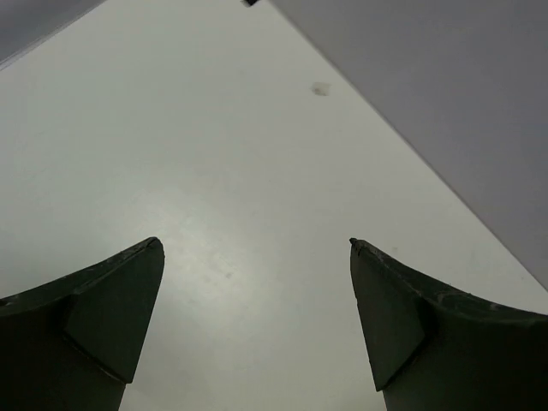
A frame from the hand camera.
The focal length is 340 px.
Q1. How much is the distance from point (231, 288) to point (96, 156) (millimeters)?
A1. Around 208 millimeters.

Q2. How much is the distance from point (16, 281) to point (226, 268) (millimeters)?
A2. Around 203 millimeters.

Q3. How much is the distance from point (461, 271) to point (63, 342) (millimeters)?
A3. Around 597 millimeters.

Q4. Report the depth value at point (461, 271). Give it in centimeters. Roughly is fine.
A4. 54 centimeters from the camera.

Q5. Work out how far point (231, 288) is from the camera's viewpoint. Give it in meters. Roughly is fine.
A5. Maybe 0.39 meters.

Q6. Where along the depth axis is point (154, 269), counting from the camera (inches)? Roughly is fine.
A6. I'd say 5 inches.

